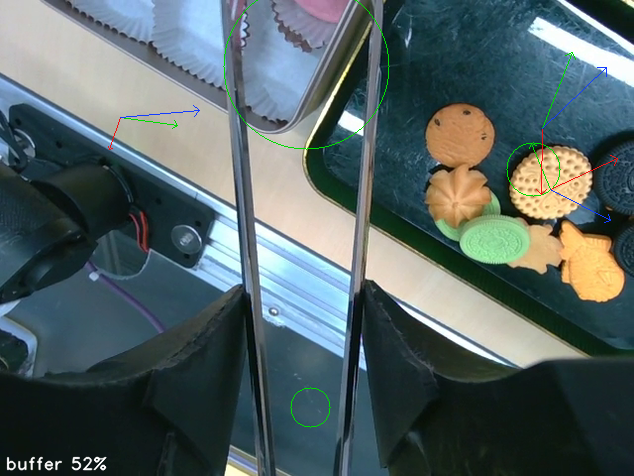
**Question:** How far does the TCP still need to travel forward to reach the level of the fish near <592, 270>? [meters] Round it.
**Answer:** about 0.07 m

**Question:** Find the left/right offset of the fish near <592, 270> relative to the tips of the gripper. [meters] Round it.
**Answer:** 0.19 m to the right

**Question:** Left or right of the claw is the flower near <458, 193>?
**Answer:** right

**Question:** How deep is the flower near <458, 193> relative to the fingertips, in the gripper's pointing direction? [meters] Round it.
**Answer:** about 0.11 m

